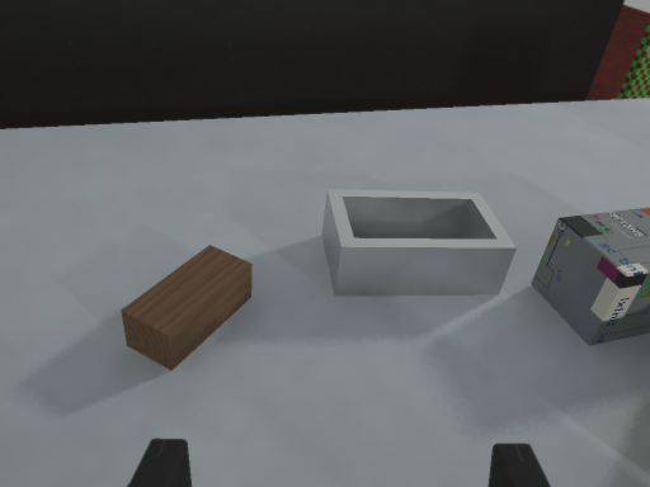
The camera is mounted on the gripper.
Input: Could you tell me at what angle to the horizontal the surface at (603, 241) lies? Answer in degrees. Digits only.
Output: 0
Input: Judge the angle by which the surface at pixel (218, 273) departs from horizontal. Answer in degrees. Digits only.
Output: 0
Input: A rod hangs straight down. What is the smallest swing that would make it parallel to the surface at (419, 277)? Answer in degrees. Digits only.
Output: 0
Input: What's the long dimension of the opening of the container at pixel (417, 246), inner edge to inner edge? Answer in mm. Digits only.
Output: 77
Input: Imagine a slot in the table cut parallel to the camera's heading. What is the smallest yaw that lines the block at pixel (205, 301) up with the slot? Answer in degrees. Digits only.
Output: 25
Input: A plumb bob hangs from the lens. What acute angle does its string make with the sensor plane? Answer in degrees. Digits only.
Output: 36
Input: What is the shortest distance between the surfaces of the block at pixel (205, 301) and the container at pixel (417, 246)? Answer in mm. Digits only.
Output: 43
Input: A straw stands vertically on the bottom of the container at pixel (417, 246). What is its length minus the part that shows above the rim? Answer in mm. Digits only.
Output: 25
